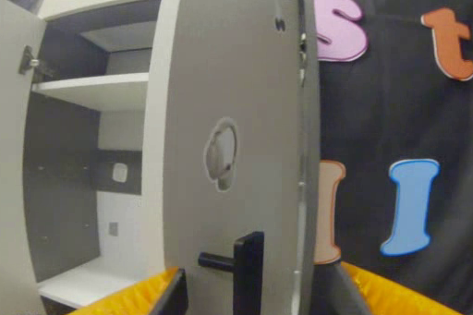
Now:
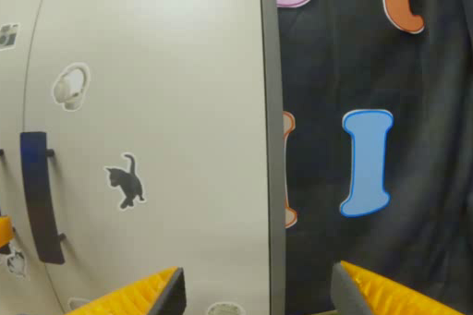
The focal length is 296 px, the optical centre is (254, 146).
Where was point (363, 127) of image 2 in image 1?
[409, 175]
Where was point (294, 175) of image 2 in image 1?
[340, 219]
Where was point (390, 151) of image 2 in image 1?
[434, 198]
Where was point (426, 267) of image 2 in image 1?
[460, 302]
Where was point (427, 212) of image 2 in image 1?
[465, 254]
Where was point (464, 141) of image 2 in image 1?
out of view
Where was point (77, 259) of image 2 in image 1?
hidden
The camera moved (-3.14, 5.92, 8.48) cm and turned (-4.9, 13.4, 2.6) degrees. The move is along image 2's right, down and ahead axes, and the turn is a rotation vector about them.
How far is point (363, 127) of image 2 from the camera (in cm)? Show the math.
Match in image 1: (409, 175)
Lens distortion: too large to triangulate
Estimated depth ≈ 69.9 cm
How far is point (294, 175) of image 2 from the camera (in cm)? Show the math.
Match in image 1: (340, 219)
Lens distortion: too large to triangulate
Estimated depth ≈ 68.6 cm
